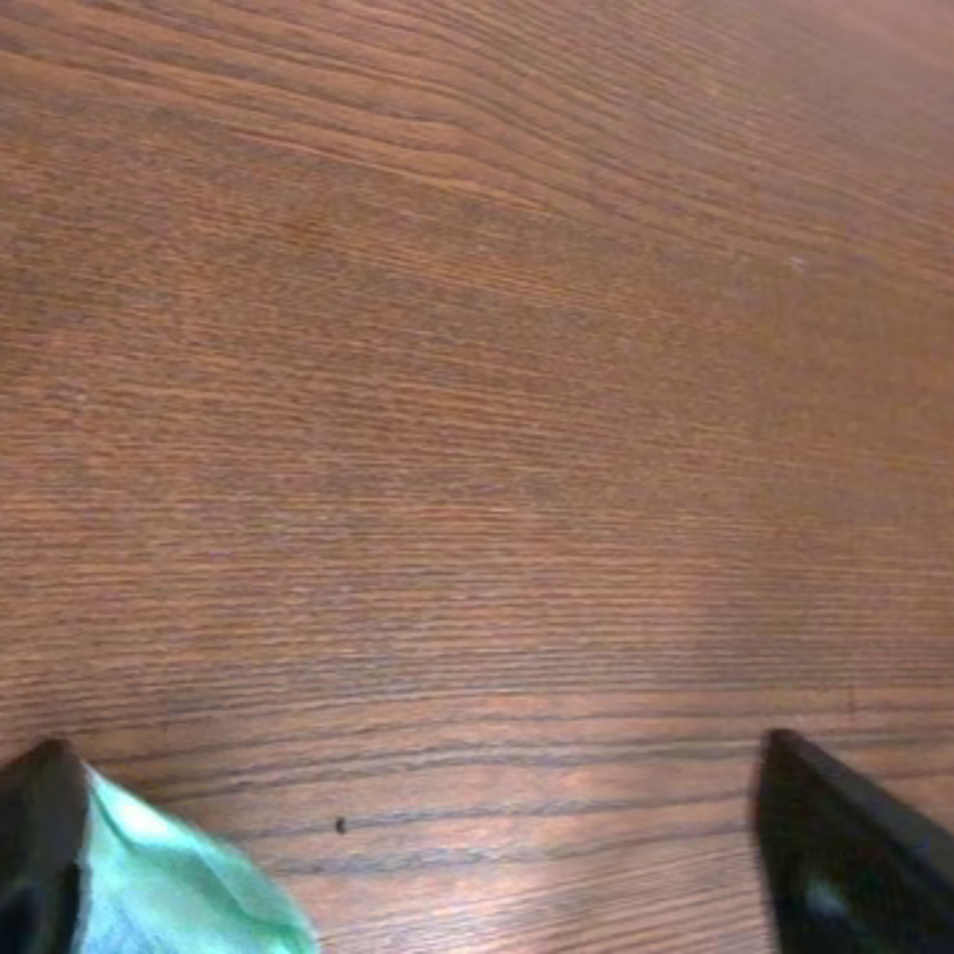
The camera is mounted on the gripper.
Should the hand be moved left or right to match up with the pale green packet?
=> Left.
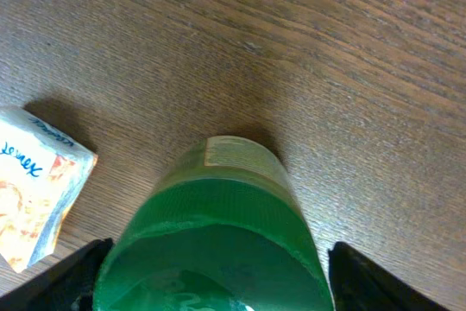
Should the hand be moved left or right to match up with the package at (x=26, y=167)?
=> Left.
